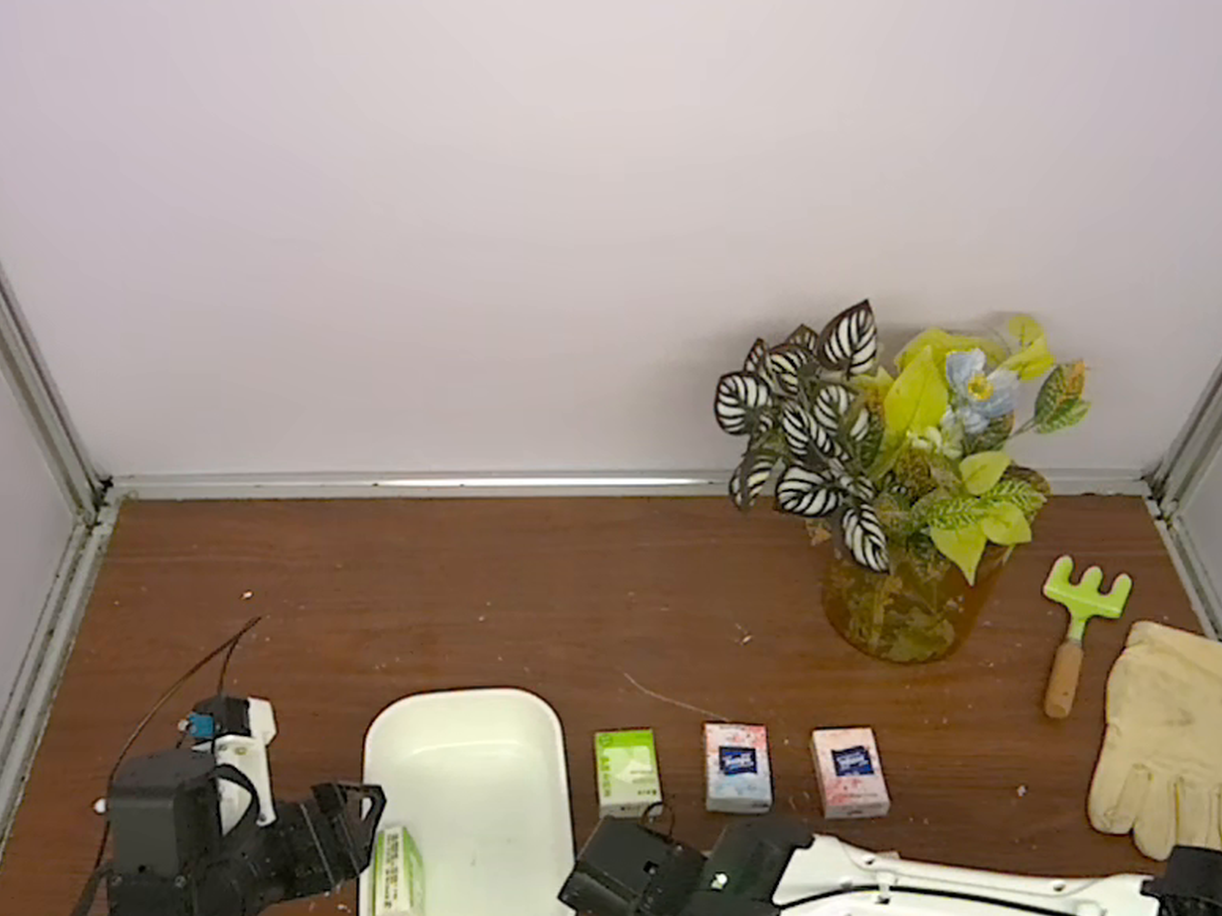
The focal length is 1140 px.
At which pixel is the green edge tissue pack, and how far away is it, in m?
(398, 883), 0.891 m
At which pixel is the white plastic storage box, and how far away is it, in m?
(470, 863), 0.955 m
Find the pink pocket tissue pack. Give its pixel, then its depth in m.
(849, 760), 0.984 m
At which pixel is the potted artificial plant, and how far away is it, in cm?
(912, 478), 93.0 cm
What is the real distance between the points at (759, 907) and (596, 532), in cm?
62.3
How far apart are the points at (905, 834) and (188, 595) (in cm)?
72.6
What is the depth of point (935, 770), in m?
1.023
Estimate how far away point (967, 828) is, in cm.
98.1
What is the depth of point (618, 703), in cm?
105.5
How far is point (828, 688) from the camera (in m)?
1.079
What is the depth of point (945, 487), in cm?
89.9
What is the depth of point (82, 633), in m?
1.131
